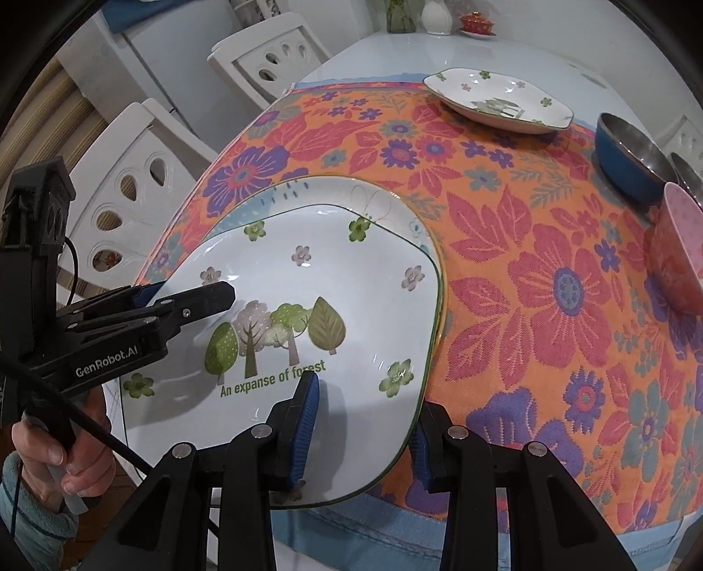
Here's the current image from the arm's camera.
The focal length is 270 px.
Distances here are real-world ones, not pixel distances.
Let me check the distance from the spot at x=360, y=464 to the spot at x=226, y=348. Reply in plain English.
=> Close to 0.115 meters.
Who is nearer to the camera, the spot at x=570, y=347 or the spot at x=127, y=312? Reply in plain English.
=> That would be the spot at x=127, y=312.
Of the spot at x=490, y=200 and the spot at x=226, y=348, which lies nearer to the camera? Reply in plain English.
=> The spot at x=226, y=348, I think.
Under 0.2 meters from the camera, the spot at x=475, y=349? Reply YES or NO.
=> YES.
